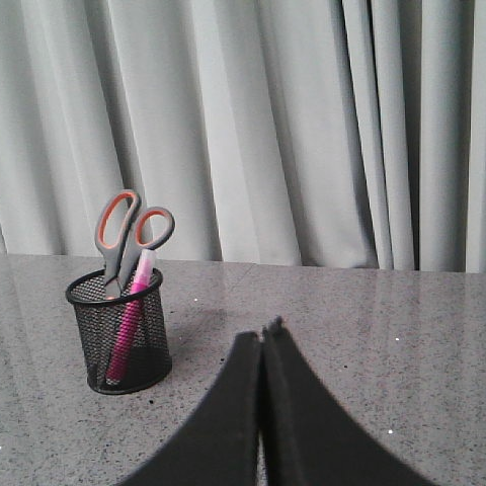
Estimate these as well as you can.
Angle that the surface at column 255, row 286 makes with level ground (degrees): 0 degrees
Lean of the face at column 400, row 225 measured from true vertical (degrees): 0 degrees
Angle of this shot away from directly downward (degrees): 72 degrees
